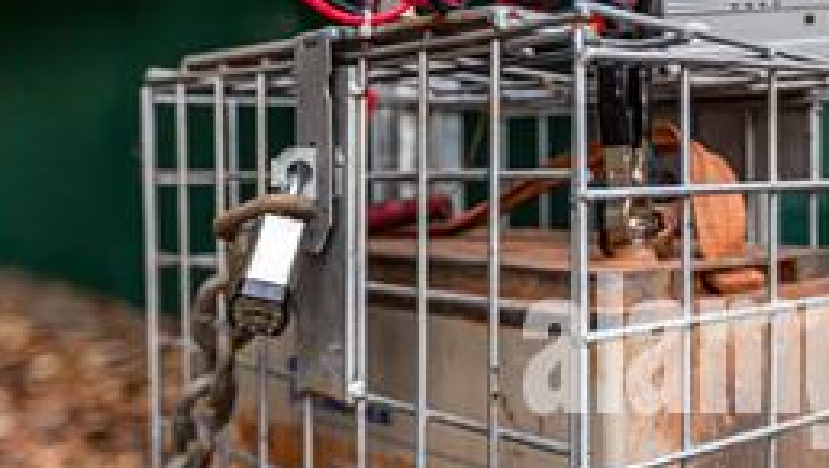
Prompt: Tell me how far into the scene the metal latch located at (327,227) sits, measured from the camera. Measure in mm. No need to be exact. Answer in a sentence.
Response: The estimated depth of the metal latch located at (327,227) from the camera is 878 millimeters.

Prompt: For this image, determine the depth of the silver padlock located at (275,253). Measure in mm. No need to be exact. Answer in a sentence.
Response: In this image, the depth of the silver padlock located at (275,253) is roughly 873 millimeters.

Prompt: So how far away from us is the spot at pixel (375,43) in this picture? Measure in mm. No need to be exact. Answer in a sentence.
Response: The camera is separated from the spot at pixel (375,43) by 862 millimeters.

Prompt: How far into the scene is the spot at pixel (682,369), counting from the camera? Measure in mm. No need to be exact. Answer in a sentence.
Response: From where the picture was taken, the spot at pixel (682,369) is about 865 millimeters away.

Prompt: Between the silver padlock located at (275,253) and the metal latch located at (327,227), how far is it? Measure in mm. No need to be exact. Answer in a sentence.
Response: The actual distance between the metal latch located at (327,227) and the silver padlock located at (275,253) is close to 25 millimeters.

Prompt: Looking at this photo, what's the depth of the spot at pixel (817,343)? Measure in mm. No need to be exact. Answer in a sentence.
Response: Seen from the camera, the spot at pixel (817,343) lies at a depth of 940 millimeters.

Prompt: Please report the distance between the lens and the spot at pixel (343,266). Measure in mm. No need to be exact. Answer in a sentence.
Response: The spot at pixel (343,266) lies at roughly 878 millimeters from the camera.

